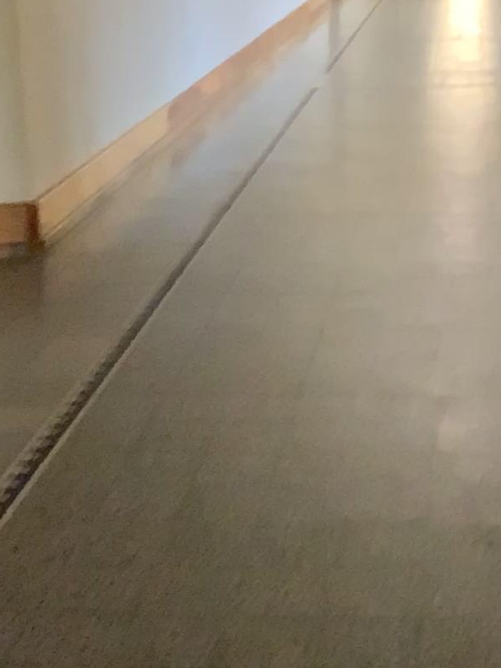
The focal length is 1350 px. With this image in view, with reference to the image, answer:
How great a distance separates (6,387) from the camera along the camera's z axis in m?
4.24

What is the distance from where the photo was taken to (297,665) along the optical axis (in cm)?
272

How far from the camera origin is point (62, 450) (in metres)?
3.75

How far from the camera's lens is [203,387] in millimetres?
4103

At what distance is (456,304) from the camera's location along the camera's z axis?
4612 millimetres

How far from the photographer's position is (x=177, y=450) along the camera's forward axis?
3.70 m

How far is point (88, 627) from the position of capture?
9.50ft
